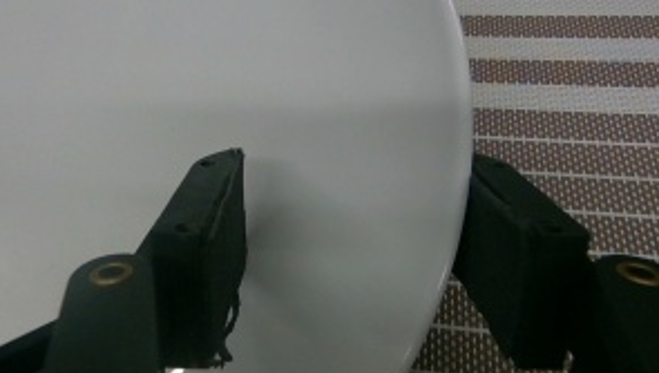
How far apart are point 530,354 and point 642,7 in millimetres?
172

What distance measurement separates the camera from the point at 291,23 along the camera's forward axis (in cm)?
11.2

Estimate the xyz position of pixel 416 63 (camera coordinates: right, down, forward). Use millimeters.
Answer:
(17, -24, 94)

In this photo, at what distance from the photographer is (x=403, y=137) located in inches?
3.60

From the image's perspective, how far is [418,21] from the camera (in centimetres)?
9.5

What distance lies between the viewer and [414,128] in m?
0.09

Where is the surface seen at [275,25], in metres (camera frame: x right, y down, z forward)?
(-0.013, -0.039, 0.114)

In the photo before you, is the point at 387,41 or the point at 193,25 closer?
the point at 387,41

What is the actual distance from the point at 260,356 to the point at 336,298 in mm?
17

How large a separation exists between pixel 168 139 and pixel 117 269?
0.190ft

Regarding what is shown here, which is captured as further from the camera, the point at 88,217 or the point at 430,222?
the point at 88,217

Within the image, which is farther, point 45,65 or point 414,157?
point 45,65

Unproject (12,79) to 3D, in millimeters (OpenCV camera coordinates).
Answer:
(-93, -31, 136)

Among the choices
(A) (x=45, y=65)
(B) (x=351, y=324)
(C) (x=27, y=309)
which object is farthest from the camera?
(A) (x=45, y=65)

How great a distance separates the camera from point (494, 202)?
77 mm

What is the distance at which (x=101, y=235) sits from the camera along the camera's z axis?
0.11m

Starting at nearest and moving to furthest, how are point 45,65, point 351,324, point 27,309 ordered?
point 351,324
point 27,309
point 45,65

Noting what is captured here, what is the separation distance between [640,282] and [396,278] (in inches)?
1.35

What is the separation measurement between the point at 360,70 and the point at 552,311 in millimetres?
55

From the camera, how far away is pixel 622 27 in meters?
0.18

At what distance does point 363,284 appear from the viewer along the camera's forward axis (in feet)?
0.28

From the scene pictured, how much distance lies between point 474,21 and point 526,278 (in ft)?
0.49

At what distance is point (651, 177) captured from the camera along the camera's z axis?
0.513 ft
